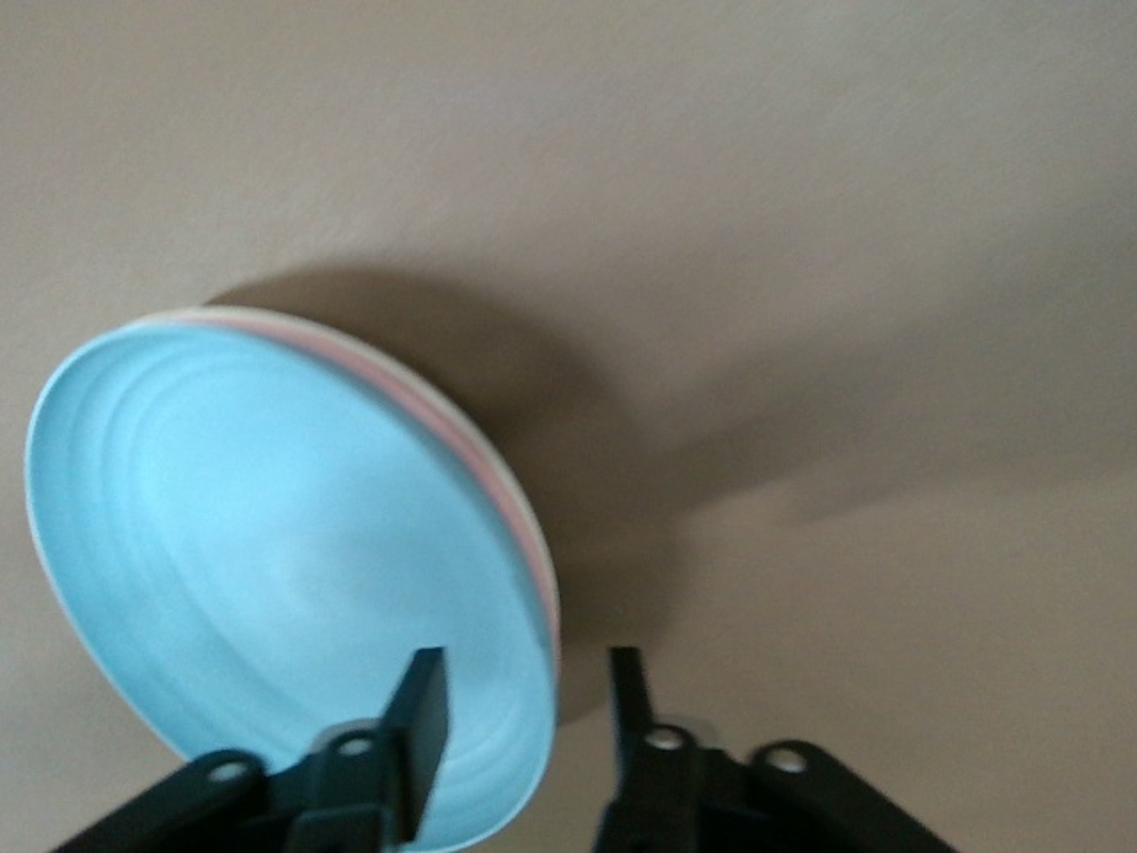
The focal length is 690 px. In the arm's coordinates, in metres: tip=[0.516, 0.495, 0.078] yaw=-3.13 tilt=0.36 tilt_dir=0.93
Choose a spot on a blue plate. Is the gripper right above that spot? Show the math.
Blue plate: at (258, 534)
Where the gripper would land: (548, 625)
Gap right in the picture ≈ -0.108 m
Gap up in the picture ≈ -0.003 m
Picture right, in the arm's axes = (cos(yaw), sin(yaw)) = (cos(-3.13), sin(-3.13)) = (-1.000, -0.012)
Picture up, in the arm's axes = (-sin(yaw), cos(yaw)) = (0.012, -1.000)
Move = gap right · picture right + gap up · picture up = -0.108 · (-1.000, -0.012) + (-0.003) · (0.012, -1.000) = (0.108, 0.004) m
Goal = tip + move = (0.516, 0.495) + (0.108, 0.004) = (0.624, 0.499) m
Length of the move = √(0.108² + 0.004²) = 0.108 m
Lined up (within 0.02 m)? 0.108 ≥ 0.02, so no
